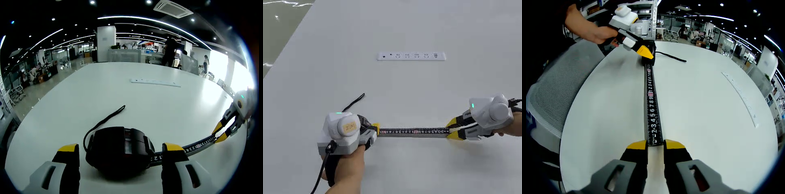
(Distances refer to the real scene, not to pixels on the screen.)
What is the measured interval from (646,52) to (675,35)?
15.545 feet

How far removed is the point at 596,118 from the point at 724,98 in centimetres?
34.3

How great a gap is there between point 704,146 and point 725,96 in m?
0.185

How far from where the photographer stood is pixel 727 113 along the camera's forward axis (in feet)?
0.558

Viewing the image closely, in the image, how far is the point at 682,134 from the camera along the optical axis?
0.140 metres

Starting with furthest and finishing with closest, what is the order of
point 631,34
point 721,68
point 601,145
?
point 721,68 → point 631,34 → point 601,145

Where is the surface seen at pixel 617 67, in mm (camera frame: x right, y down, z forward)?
(-146, -120, 276)

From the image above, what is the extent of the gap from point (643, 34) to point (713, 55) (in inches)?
41.52

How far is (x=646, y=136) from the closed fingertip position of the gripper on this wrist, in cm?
2.3

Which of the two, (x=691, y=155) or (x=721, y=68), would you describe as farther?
(x=721, y=68)

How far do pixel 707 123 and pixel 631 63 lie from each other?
31.4cm

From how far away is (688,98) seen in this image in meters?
0.196

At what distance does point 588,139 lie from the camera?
11.6 centimetres

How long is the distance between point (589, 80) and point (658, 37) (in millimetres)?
4749

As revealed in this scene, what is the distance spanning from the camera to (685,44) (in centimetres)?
56.7

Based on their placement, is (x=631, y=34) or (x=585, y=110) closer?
(x=585, y=110)

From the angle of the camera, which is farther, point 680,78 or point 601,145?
point 680,78

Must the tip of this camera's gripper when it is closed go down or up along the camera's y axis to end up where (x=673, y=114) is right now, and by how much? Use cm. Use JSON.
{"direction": "up", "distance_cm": 3.2}

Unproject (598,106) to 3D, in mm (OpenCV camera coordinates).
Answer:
(-136, 15, 167)

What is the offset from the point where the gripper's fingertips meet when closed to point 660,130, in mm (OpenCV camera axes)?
(3, -11, 10)

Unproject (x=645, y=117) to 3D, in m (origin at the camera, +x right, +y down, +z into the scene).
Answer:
(-0.022, 0.033, 0.156)

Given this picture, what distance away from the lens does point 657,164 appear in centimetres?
10.5

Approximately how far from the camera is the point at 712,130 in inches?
5.60

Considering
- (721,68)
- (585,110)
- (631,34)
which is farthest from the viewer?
(721,68)

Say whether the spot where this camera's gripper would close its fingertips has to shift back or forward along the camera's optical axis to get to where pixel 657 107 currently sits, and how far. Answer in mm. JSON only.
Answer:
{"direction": "forward", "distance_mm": 38}

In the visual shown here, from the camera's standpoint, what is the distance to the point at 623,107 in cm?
17.0

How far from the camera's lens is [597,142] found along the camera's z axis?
0.117 meters
